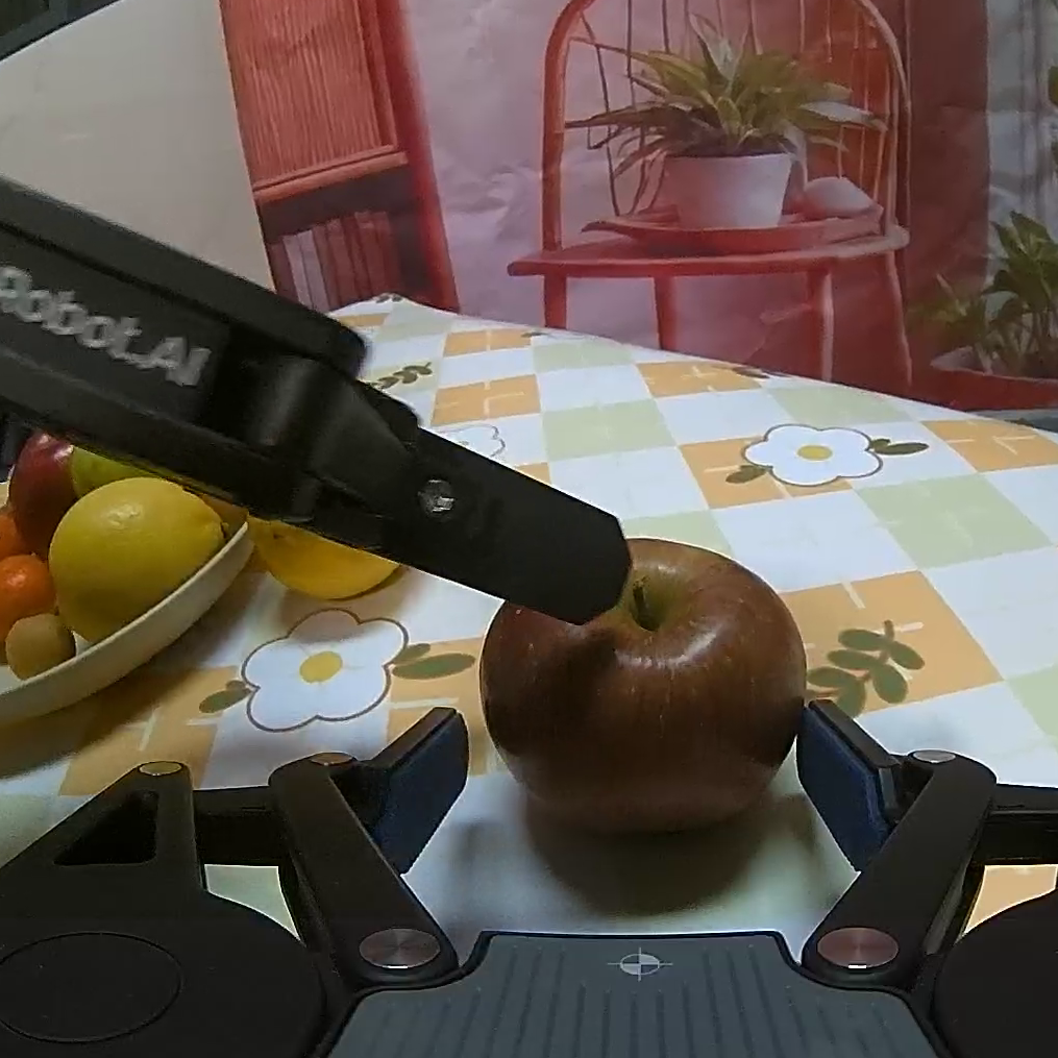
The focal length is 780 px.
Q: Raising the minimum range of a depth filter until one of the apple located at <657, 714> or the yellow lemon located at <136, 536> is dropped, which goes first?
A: the apple
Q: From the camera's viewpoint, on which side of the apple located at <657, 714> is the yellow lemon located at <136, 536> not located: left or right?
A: right
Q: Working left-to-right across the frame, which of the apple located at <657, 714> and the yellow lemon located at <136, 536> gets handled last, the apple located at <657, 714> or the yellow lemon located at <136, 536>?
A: the apple
